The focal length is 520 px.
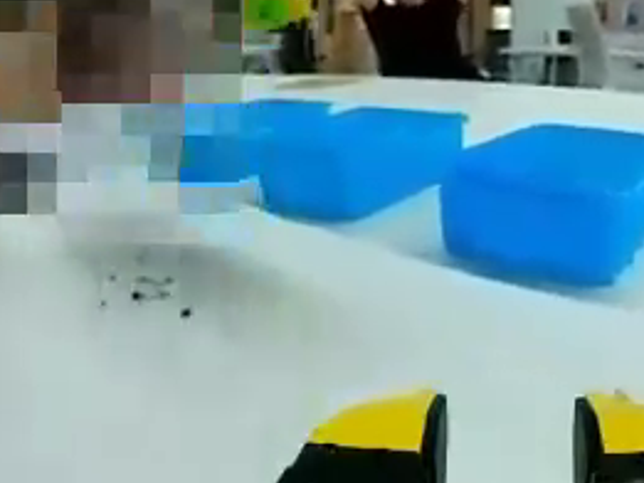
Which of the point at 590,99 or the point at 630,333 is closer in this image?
the point at 630,333

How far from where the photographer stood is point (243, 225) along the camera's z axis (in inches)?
15.46

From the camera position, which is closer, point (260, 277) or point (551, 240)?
point (551, 240)

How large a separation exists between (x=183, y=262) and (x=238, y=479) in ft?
0.626

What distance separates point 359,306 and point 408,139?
0.182 metres

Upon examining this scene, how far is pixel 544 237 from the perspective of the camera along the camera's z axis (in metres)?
0.255

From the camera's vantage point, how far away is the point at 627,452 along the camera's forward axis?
74mm

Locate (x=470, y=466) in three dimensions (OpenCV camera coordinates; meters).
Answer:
(0.042, 0.076, 0.156)

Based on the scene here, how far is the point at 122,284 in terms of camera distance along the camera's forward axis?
12.27 inches

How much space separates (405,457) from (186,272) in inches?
10.09

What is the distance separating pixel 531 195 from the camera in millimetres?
252

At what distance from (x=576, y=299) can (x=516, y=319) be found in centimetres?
3.7

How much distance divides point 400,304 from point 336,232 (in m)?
0.108

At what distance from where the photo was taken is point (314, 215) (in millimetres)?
396

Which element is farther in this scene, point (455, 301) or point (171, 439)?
point (455, 301)

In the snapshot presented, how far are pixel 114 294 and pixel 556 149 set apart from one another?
34.2cm

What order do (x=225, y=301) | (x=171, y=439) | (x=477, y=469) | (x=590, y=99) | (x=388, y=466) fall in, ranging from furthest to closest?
(x=590, y=99), (x=225, y=301), (x=171, y=439), (x=477, y=469), (x=388, y=466)

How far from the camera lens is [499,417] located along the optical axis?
175 mm

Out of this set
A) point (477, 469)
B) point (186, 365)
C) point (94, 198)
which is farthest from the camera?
point (94, 198)

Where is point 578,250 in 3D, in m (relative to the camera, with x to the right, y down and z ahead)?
(0.130, 0.007, 0.243)

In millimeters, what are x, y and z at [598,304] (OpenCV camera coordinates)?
(133, 35, 231)

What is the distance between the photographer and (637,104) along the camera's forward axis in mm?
750

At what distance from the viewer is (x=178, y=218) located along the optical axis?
0.416 meters
